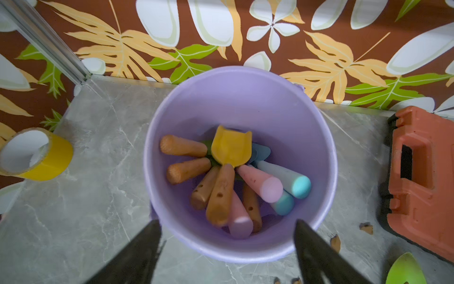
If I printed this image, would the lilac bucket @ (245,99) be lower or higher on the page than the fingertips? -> higher
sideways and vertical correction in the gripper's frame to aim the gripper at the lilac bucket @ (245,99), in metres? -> right: 0.029; up: 0.032
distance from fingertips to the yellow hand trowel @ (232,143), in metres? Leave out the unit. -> 0.144
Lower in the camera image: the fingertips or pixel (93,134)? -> the fingertips
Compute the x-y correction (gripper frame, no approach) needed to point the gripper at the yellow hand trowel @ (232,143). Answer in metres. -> right: 0.010; down: 0.020
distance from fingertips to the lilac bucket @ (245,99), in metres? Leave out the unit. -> 0.184
